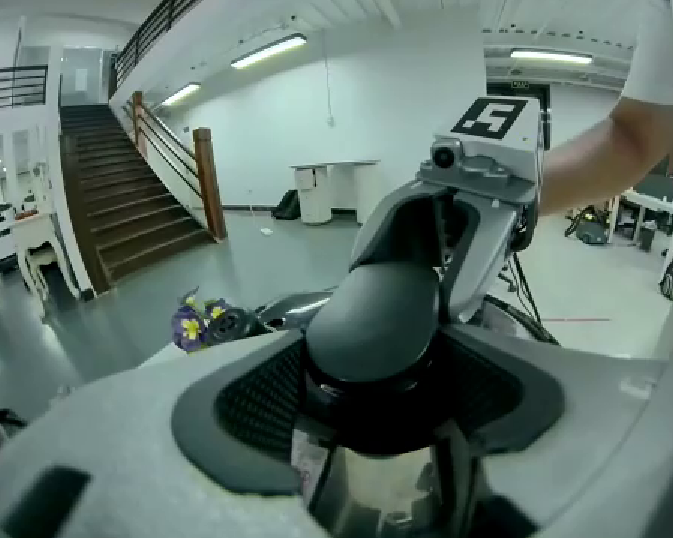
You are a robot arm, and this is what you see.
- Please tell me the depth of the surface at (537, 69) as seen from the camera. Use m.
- That's 1.970 m.
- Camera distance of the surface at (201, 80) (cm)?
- Roughly 296.8 cm from the viewpoint.
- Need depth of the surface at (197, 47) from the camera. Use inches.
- It's roughly 75.3 in from the lens.
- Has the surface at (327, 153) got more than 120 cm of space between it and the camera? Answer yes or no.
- Yes
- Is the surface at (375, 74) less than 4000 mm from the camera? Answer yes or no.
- Yes
